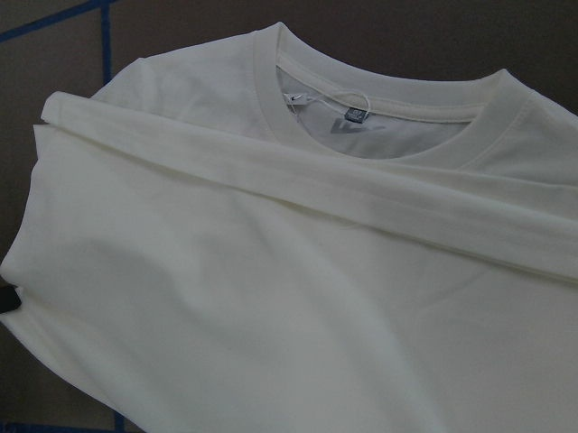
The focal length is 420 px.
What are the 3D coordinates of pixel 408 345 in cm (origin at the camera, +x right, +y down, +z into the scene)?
(7.8, 8.7, 27.6)

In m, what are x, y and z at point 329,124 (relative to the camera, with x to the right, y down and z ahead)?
(0.029, -0.067, 0.307)

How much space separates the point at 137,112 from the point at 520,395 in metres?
0.352

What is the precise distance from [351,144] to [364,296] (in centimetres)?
10.7

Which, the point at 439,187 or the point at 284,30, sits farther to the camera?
the point at 284,30

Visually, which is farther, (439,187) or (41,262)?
(41,262)

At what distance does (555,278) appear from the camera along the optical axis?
0.252 meters

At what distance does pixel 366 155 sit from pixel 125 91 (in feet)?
0.724

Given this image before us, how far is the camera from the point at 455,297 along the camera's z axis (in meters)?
0.271

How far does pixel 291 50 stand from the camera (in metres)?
0.319

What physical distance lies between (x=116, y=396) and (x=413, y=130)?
12.43 inches

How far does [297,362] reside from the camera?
0.296m

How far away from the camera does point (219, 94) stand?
33.8cm

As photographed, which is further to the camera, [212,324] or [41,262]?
[41,262]

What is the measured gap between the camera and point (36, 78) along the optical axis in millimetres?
409

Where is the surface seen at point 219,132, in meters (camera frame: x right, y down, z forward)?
(-0.056, -0.066, 0.332)

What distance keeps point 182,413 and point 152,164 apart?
0.664ft

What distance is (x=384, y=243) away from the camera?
0.289 metres

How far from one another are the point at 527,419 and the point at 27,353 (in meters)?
0.413

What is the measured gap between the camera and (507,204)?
0.863 feet

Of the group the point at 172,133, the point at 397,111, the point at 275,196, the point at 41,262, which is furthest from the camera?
the point at 41,262

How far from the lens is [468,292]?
0.268m

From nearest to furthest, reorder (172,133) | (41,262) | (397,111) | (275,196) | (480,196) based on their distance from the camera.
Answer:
(480,196) → (397,111) → (275,196) → (172,133) → (41,262)
